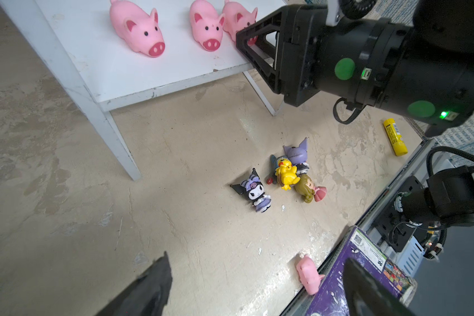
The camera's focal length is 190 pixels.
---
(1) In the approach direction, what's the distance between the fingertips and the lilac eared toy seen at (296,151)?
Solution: The lilac eared toy seen at (296,151) is 26.5 cm ahead.
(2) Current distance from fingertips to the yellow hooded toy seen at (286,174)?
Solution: Looks like 23.1 cm.
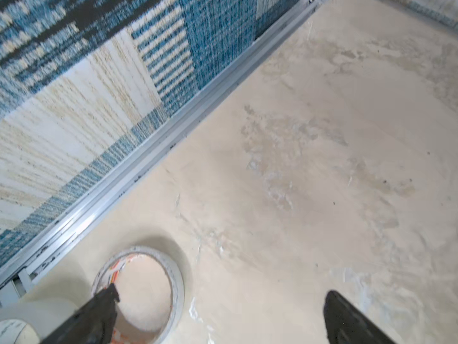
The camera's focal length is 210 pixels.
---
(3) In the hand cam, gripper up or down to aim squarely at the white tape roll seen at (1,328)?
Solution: That's a move down.
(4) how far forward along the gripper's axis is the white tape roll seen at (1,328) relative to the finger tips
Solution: Close to 5.7 cm.
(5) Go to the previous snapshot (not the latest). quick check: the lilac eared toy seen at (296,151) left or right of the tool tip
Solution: I'd say right.
